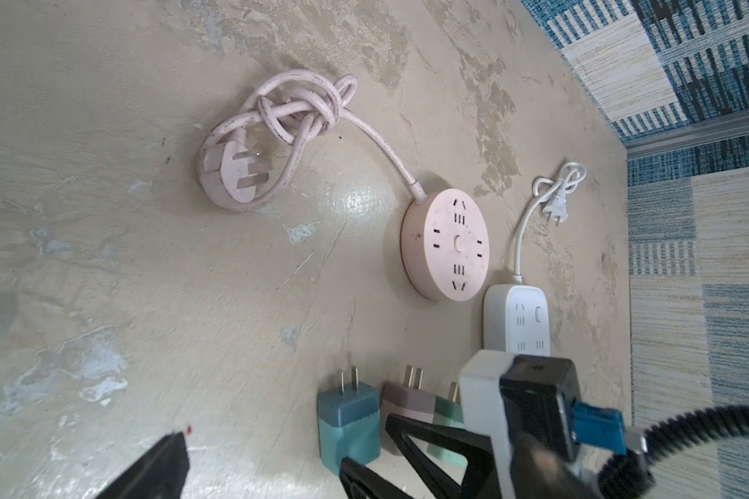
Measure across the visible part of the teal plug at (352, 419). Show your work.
Actual span ≈ 4.4 cm
Edges: (318, 421), (379, 418)
Span in pixels = √((379 − 318)² + (421 − 418)²) = 61 px
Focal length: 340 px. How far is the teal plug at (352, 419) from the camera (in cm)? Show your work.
Depth = focal length × actual span / span in pixels = 340 × 4.4 / 61 = 24.5 cm
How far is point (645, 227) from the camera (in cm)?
75.2
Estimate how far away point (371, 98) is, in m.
0.318
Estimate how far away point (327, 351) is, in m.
0.261
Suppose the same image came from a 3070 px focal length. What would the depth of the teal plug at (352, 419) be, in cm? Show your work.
Depth = focal length × actual span / span in pixels = 3070 × 4.4 / 61 = 221.4 cm
